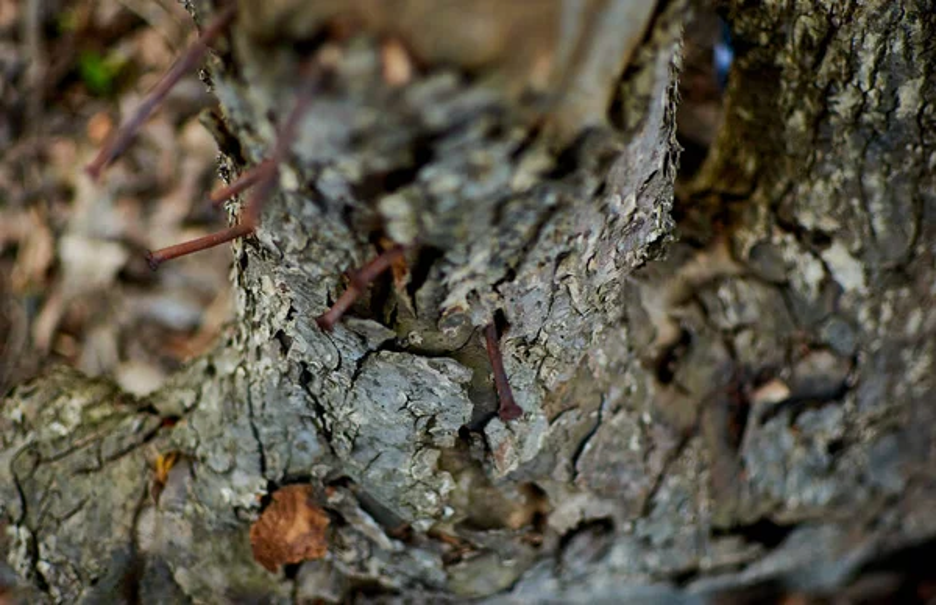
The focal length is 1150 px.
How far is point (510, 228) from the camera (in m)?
0.23
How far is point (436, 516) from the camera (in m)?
0.32
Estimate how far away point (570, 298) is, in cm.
26.4
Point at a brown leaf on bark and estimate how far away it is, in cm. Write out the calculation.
Position in the image: (289, 529)
Endpoints: (264, 566), (311, 487)
Apparent size = sqrt((311 - 264)^2 + (566 - 487)^2) = 92 px
Actual size: about 2.6 cm
Distance from the camera = focal length * actual size / apparent size = 1150 * 2.6 / 92 = 32.5 cm
